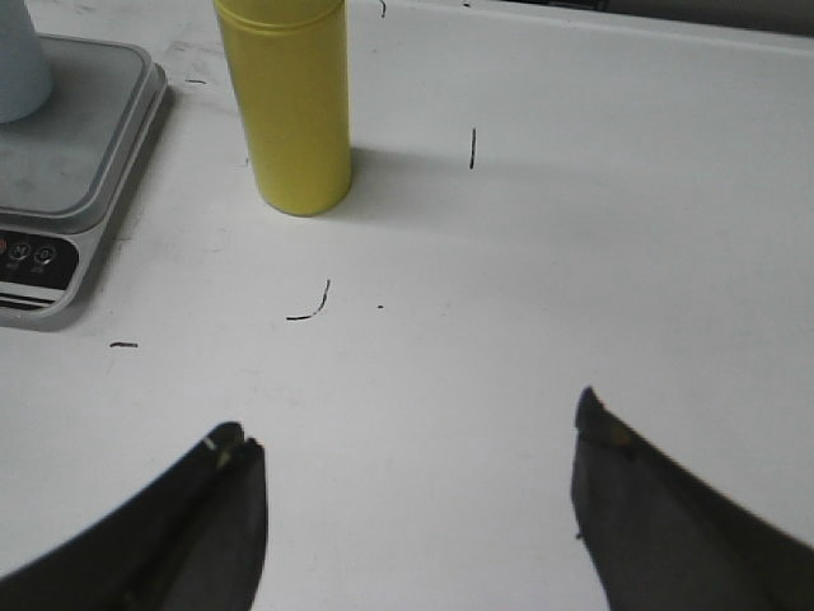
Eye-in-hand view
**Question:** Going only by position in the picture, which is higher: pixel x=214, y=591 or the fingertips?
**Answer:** The fingertips are higher in the picture.

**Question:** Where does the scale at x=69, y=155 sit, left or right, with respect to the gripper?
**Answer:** Confirmed: left.

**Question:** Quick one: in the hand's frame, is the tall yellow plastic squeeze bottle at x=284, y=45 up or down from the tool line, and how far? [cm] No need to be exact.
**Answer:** The gripper should go 8 cm up.

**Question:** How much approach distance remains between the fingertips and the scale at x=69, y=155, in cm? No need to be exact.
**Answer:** The scale at x=69, y=155: 28 cm.

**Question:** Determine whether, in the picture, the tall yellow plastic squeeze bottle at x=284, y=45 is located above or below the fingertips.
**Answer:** In the picture, the tall yellow plastic squeeze bottle at x=284, y=45 is above the fingertips.

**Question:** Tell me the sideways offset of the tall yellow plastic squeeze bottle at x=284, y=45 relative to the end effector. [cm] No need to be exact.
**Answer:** My estimate is 6 cm to the left.

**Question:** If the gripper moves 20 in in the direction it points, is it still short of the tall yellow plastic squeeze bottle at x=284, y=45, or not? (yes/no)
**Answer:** no

